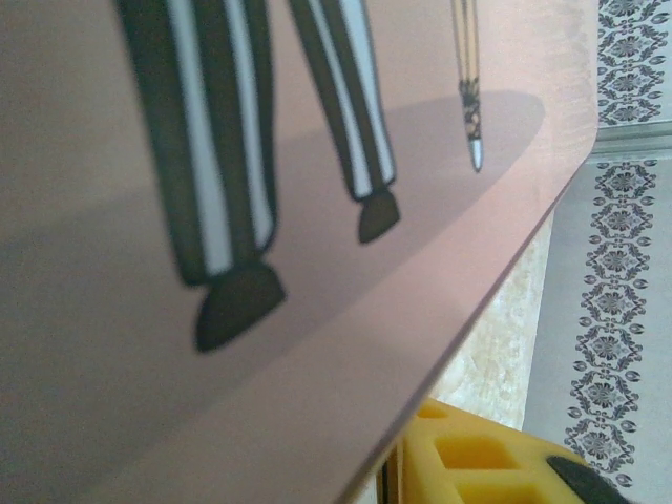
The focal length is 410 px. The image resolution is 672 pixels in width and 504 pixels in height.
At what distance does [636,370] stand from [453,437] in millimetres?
570

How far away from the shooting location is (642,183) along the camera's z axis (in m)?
0.57

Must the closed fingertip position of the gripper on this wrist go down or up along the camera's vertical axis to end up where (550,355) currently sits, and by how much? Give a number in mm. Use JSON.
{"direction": "down", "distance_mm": 101}

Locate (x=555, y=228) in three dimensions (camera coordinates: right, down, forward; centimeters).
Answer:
(33.9, -4.1, 61.3)

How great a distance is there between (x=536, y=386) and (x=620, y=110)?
39.4cm

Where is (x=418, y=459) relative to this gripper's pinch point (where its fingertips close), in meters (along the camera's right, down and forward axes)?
(0.013, -0.003, -0.031)

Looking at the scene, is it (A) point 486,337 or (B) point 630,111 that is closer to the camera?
(A) point 486,337

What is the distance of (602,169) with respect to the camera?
60.8 centimetres

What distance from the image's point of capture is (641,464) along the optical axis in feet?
1.52

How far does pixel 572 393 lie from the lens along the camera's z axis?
52.3cm

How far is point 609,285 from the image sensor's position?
547 millimetres

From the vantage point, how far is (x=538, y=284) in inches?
19.33

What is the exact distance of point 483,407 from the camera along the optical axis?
0.35m

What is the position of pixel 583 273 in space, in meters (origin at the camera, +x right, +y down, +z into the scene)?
(0.354, 0.025, 0.570)

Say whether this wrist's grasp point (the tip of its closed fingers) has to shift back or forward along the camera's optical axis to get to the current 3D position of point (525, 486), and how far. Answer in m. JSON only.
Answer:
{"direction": "back", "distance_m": 0.039}

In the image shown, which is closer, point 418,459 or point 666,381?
point 418,459

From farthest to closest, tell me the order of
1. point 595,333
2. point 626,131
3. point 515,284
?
point 626,131
point 595,333
point 515,284

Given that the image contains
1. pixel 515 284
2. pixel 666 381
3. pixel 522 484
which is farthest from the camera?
pixel 666 381

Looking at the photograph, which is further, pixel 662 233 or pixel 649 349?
pixel 662 233

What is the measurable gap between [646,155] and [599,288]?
20.4 cm

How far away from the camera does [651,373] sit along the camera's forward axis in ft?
1.60

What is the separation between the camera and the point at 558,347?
553 mm

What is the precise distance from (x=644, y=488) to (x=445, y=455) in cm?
56.4

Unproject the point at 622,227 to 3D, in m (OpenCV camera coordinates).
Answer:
(0.406, -0.039, 0.566)

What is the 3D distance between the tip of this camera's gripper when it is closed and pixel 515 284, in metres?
0.36

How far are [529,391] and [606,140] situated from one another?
1.246 ft

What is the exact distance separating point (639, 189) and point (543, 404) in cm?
32.8
